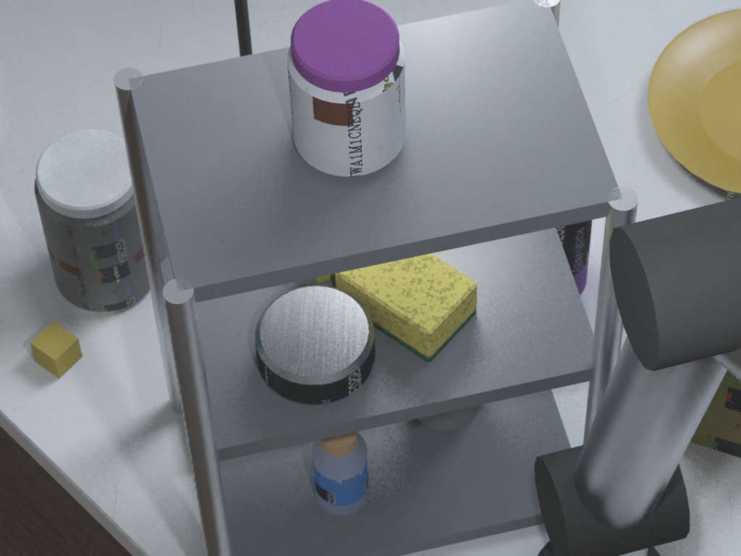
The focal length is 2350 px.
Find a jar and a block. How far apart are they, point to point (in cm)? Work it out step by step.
Jar: pixel (346, 87), depth ≈ 146.3 cm
Block: pixel (56, 350), depth ≈ 193.1 cm
Offset in the image plane ≈ 30.0 cm
Depth offset = 193.1 − 146.3 = 46.8 cm
Total distance = √(offset in the image plane² + depth offset²) = √(30.0² + 46.8²) = 55.6 cm
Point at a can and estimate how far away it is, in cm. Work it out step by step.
Position in the image: (315, 344)
Opposite edges: (256, 347), (374, 342)
Apparent span = √((374 − 256)² + (347 − 342)²) = 118 px
Physical span ≈ 8.4 cm
Distance from the camera = focal length × physical span / apparent span = 2350 × 8.4 / 118 = 167.3 cm
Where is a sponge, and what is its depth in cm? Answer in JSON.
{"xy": [415, 300], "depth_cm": 167.6}
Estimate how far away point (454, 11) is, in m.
2.17
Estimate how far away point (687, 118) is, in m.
2.08
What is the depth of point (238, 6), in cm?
182.0
